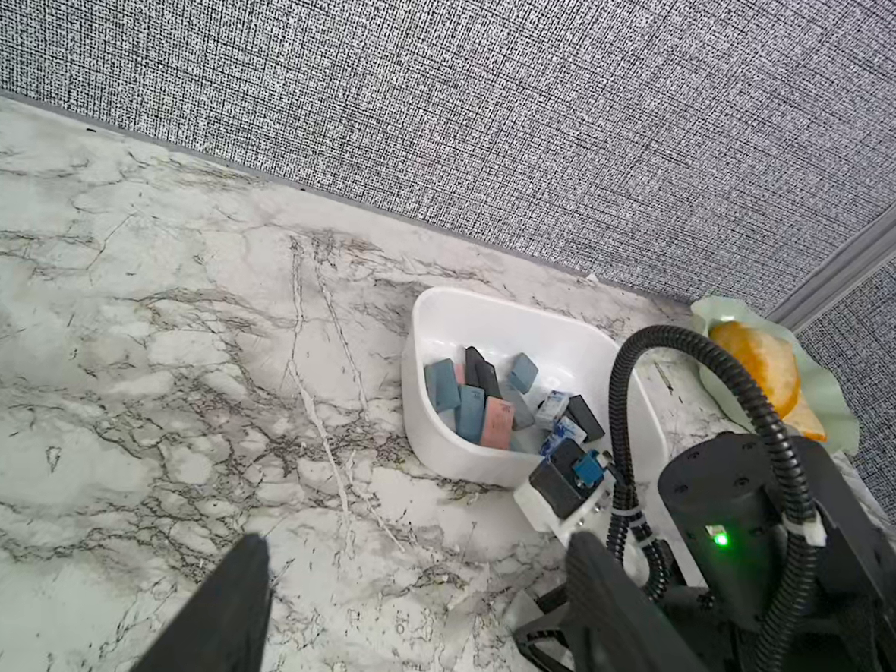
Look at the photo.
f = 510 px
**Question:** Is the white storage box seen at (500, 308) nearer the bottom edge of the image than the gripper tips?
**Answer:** Nope.

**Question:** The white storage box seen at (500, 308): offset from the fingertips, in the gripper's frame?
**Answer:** The gripper should go 9 cm to the right, 17 cm down and 37 cm forward.

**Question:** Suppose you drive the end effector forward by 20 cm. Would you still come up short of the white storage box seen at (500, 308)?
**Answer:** Yep.

